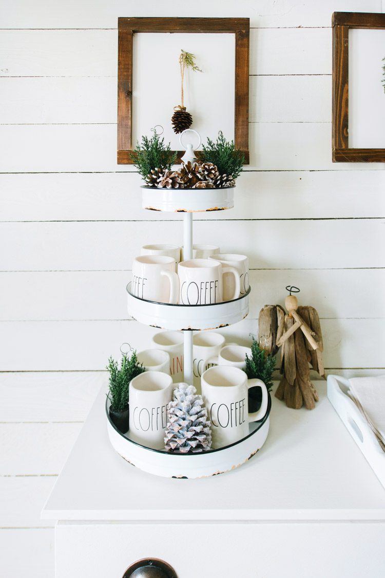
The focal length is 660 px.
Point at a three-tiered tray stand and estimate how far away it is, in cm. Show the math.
Pixel: (190, 325)
Edges: (188, 191), (190, 475)
Span in pixels = √((190 − 188)² + (475 − 191)²) = 284 px
Actual span ≈ 53.8 cm
Depth = focal length × actual span ÷ span in pixels = 660 × 53.8 ÷ 284 = 125.0 cm
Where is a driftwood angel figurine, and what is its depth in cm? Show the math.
Pixel: (294, 348)
Edges: (286, 288), (307, 408)
Span in pixels = √((307 − 286)² + (408 − 288)²) = 122 px
Actual span ≈ 28.2 cm
Depth = focal length × actual span ÷ span in pixels = 660 × 28.2 ÷ 122 = 152.6 cm
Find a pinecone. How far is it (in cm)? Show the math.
Pixel: (187, 422)
Edges: (185, 383), (189, 451)
Span in pixels = √((189 − 185)² + (451 − 383)²) = 68 px
Actual span ≈ 12.7 cm
Depth = focal length × actual span ÷ span in pixels = 660 × 12.7 ÷ 68 = 123.3 cm
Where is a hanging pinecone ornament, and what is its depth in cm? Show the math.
Pixel: (180, 110)
Edges: (177, 134), (188, 52)
Span in pixels = √((188 − 177)² + (134 − 52)²) = 83 px
Actual span ≈ 18.4 cm
Depth = focal length × actual span ÷ span in pixels = 660 × 18.4 ÷ 83 = 146.3 cm
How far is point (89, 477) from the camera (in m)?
1.258
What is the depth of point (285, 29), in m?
1.520
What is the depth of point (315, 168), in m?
1.563
